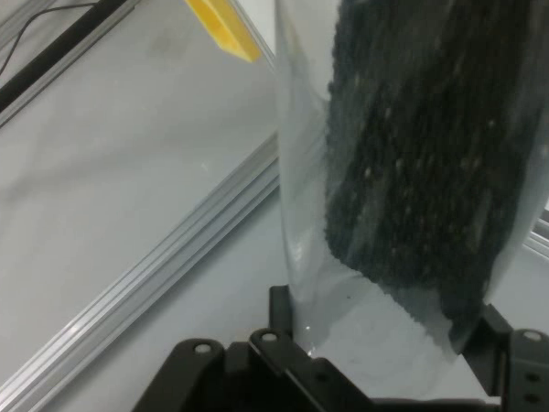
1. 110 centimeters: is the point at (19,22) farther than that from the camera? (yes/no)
yes
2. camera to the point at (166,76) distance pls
It's about 53.9 inches away.
